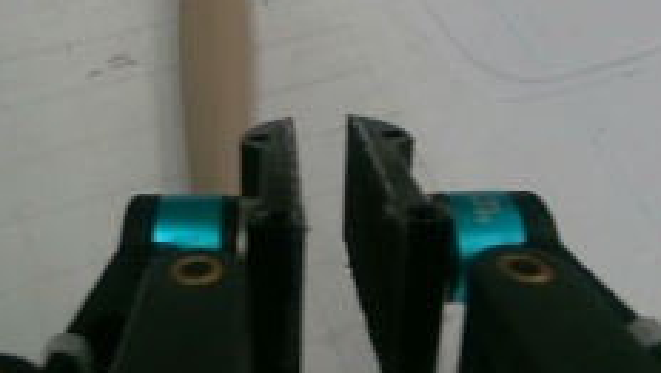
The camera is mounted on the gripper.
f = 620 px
1. distance from camera to the point at [9, 226]? (Unit: cm) Return JSON.
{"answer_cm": 16.0}
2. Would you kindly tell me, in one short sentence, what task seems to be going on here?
The robot may be getting ready to pick something up, but the photo doesn't make the task clear.
3. I'd like the distance from the camera to the point at [215, 49]. (Unit: cm) Return JSON.
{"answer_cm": 19.3}
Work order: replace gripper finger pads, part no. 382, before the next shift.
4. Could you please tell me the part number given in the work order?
Part no. 382
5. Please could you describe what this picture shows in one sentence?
Two black gripper jaws with teal bands are held apart above a pale surface marked with faint lines, with a long tan object behind the left jaw.
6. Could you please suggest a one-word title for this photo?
Gripper
